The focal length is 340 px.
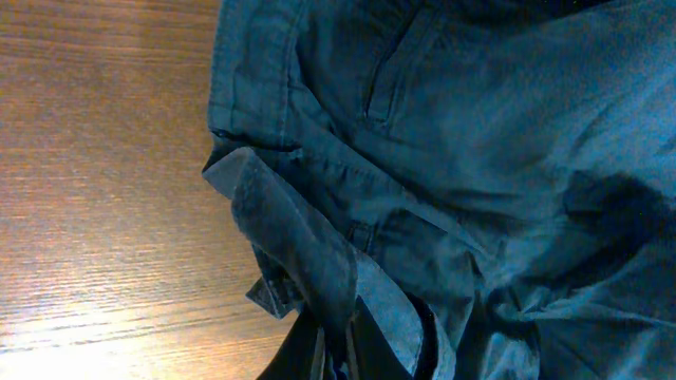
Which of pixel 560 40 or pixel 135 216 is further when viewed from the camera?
pixel 560 40

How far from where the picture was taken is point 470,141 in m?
0.235

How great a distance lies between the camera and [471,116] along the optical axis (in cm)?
23.0

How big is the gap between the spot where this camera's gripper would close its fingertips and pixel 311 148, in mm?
137

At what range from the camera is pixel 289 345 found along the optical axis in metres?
0.066

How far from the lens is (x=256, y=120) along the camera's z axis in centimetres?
20.5

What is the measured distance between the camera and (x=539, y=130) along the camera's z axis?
239mm

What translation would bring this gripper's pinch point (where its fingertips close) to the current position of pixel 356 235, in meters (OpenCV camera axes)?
(0.012, -0.003, 0.138)

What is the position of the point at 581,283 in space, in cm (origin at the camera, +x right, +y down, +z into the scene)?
(18.7, 7.2, 26.3)

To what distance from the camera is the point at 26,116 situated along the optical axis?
0.176 meters

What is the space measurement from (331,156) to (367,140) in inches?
1.03

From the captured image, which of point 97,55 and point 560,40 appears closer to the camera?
point 97,55

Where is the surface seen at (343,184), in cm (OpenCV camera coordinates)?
(0.3, -0.4, 22.6)

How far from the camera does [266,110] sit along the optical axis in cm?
20.5

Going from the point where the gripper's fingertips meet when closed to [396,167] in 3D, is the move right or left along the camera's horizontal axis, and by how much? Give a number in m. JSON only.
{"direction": "right", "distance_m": 0.039}

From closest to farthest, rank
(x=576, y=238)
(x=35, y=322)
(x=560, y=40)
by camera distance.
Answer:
1. (x=35, y=322)
2. (x=560, y=40)
3. (x=576, y=238)

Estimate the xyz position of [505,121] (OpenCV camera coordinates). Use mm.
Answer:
(114, -47, 234)

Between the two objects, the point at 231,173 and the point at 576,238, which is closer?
the point at 231,173

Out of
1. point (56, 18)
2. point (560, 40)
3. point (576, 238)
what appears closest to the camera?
point (56, 18)

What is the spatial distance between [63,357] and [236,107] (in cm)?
18.4

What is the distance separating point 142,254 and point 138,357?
0.070 metres

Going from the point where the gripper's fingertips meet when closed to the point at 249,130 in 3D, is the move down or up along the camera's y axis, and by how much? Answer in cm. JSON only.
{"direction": "up", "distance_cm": 7.0}

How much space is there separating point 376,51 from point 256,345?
0.211 meters

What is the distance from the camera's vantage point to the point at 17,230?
186mm

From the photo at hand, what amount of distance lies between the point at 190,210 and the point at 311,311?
15.2 centimetres

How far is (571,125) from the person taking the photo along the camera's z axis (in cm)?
24.0
